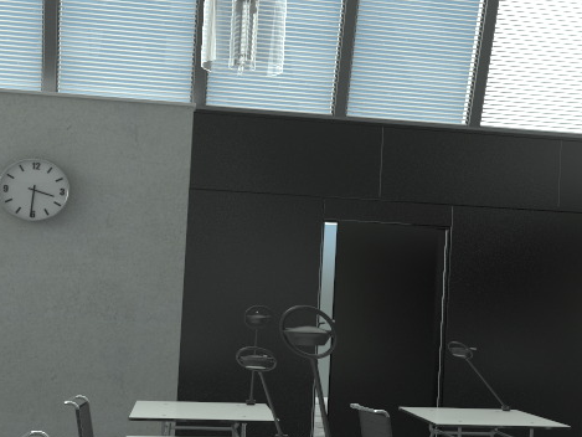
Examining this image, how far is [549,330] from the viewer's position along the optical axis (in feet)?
26.0

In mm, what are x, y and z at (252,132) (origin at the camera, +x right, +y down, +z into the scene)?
(-263, -598, 7782)

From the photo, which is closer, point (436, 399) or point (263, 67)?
point (263, 67)

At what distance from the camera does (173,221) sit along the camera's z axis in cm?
746

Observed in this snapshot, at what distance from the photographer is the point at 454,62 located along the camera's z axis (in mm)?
7883

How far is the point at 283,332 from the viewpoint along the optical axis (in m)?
2.56

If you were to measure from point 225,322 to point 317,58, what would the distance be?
6.35 ft

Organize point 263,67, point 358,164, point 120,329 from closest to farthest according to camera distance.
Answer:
point 263,67, point 120,329, point 358,164

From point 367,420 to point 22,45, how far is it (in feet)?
11.9

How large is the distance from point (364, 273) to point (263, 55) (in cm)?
306

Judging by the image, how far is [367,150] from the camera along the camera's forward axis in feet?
25.8

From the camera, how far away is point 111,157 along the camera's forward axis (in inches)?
294

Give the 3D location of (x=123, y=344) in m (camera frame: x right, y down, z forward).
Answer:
(-1.10, 0.84, 7.36)

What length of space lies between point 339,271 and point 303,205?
1.87 feet

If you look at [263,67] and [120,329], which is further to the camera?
[120,329]

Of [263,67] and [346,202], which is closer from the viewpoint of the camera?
[263,67]

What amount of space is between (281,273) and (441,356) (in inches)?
51.6

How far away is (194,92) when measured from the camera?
7.73 meters

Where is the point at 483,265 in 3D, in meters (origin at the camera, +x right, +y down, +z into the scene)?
(1.40, 0.34, 7.90)

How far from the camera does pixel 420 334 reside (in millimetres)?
7816

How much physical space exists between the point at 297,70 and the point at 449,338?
7.17 ft

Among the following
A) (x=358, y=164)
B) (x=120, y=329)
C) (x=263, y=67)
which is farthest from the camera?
(x=358, y=164)

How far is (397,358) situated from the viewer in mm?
7721
